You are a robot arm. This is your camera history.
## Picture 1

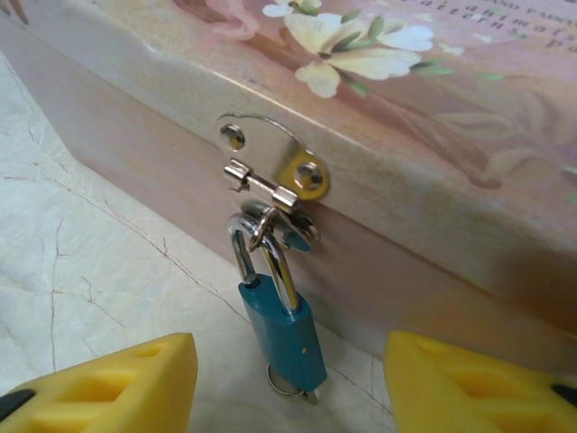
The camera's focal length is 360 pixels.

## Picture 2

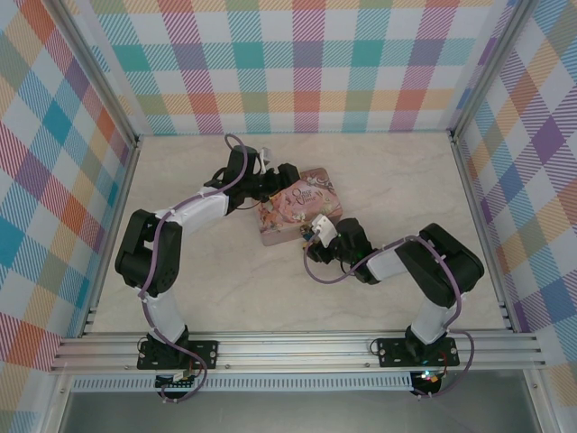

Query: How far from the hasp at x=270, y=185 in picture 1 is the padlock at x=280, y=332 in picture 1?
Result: roughly 0.038 meters
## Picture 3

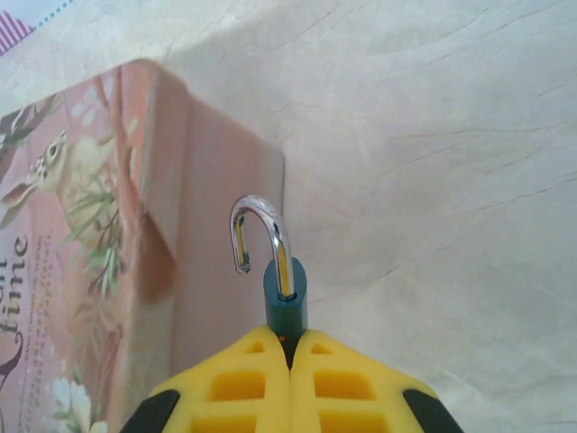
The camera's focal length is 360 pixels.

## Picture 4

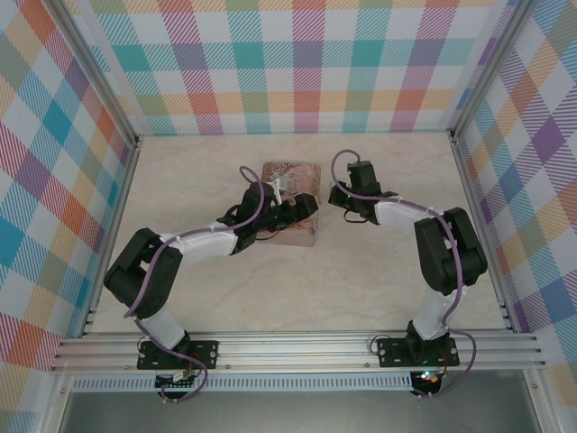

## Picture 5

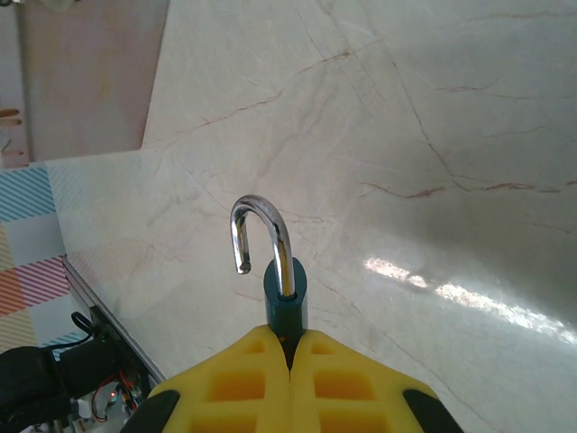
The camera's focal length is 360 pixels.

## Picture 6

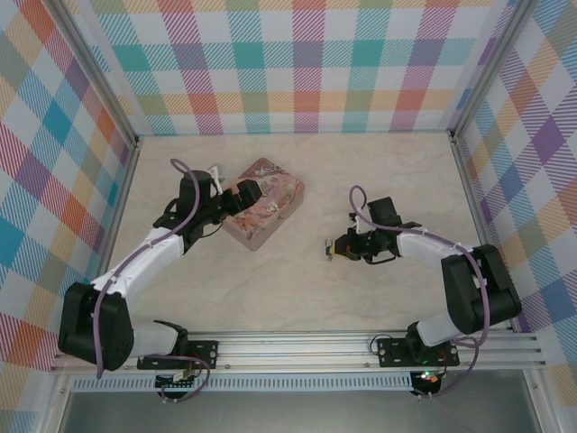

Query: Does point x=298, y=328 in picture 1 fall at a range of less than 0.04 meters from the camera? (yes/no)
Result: no
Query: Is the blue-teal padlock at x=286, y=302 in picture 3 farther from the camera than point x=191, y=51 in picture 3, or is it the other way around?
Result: Point x=191, y=51 in picture 3 is further.
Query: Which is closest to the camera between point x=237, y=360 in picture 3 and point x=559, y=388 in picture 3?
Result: That's point x=237, y=360 in picture 3.
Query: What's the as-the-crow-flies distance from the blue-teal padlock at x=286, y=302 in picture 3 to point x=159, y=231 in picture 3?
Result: roughly 0.048 meters
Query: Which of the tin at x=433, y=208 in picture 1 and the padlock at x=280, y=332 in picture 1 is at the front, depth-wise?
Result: The tin is in front.
